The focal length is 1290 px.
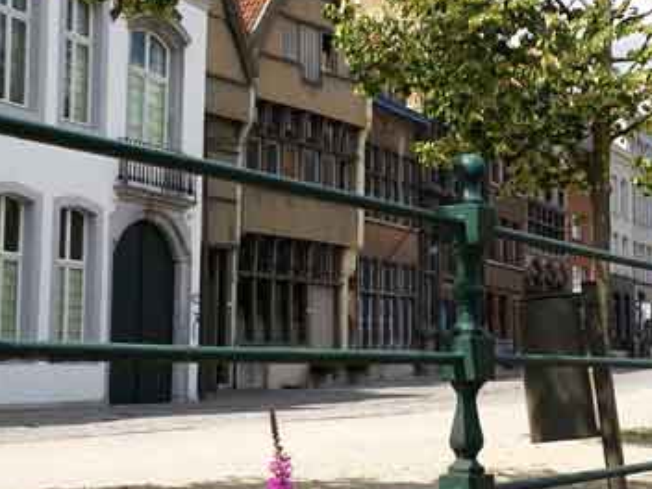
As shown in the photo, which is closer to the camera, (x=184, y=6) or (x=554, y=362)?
(x=554, y=362)

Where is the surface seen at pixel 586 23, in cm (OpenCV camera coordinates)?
(188, -159, 920)

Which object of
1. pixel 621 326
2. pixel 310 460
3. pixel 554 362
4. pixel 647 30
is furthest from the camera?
pixel 621 326

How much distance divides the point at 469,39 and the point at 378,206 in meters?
6.01

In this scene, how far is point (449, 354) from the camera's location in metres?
3.81

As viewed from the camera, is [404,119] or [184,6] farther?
[404,119]

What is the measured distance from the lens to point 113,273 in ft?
74.8

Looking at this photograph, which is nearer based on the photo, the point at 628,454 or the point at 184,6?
the point at 628,454

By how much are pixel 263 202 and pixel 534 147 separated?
63.6 feet

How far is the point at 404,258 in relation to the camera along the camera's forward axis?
35.8 m

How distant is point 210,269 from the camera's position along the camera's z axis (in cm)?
2696

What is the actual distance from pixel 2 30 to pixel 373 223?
15.7 metres

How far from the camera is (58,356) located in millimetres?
2412

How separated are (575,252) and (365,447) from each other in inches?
330

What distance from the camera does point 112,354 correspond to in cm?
249

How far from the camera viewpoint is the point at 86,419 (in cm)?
1796

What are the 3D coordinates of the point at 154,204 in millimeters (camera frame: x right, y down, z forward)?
(-3077, -720, 23454)

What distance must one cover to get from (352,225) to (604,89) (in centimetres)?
2288

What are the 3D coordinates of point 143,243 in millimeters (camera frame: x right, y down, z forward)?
(-3301, -20, 23649)

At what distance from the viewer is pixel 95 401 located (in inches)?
872

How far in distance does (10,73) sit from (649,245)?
186ft

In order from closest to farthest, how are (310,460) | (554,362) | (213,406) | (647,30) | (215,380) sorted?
(554,362), (647,30), (310,460), (213,406), (215,380)

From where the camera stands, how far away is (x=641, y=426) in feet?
54.5
